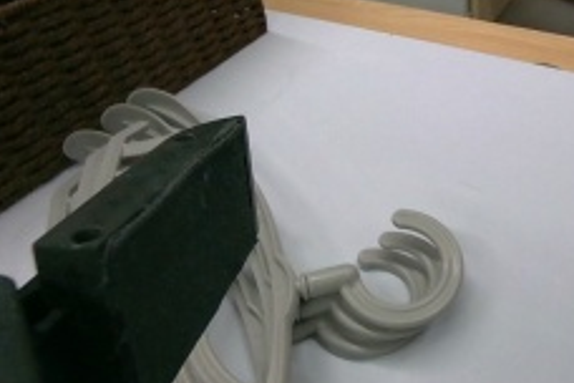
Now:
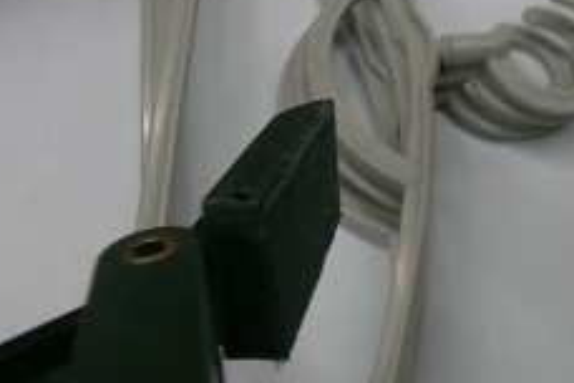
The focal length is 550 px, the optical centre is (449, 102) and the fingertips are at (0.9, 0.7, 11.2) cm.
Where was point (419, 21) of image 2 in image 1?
[281, 263]
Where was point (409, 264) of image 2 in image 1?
out of view
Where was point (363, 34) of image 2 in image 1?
[242, 280]
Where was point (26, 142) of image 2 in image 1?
out of view
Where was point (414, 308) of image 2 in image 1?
out of view
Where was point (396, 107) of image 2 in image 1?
[266, 343]
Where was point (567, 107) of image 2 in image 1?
[413, 318]
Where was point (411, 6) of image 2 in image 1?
[276, 250]
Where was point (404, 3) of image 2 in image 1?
[271, 248]
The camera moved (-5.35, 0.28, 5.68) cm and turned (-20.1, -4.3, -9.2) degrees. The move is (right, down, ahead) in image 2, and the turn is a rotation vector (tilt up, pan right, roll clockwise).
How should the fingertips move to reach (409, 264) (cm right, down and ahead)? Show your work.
Match in image 1: out of view, so can't triangulate
Estimated depth ≈ 19.0 cm
Right of the camera = (x - centre x) · depth / focal length = (409 - 449) · 19.0 / 550 = -1.4 cm
Down from the camera = (y - centre y) · depth / focal length = (264 - 102) · 19.0 / 550 = 5.6 cm
Offset = (right, down, depth) - fingertips = (-1.4, 5.6, 19.0) - (0.9, 0.7, 11.2) = (-2.3, 4.9, 7.8) cm
Between the fingers? no
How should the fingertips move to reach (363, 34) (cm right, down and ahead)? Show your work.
Match in image 1: (242, 280)
Lens distortion: small
With the camera's turn undone = (242, 280) rotated by (20.1, 4.3, 9.2) degrees = (286, 51)
Disparity in x = 286 - 363 = -77 px
Pixels from centre = 286 - 449 = -163 px
Depth = (focal length · move right - pixels from centre · move ahead) / disparity = (550 · (-5.35) - (-163) · 5.68) / (-77) = (-2942.5 - (-925.84)) / (-77) = -2016.66 / (-77) = 26.2 cm
Right of the camera = (x - centre x) · depth / focal length = (363 - 449) · 26.2 / 550 = -4.1 cm
Down from the camera = (y - centre y) · depth / focal length = (34 - 102) · 26.2 / 550 = -3.2 cm
Offset = (right, down, depth) - fingertips = (-4.1, -3.2, 26.2) - (0.9, 0.7, 11.2) = (-5.0, -3.9, 15.0) cm
Between the fingers? no
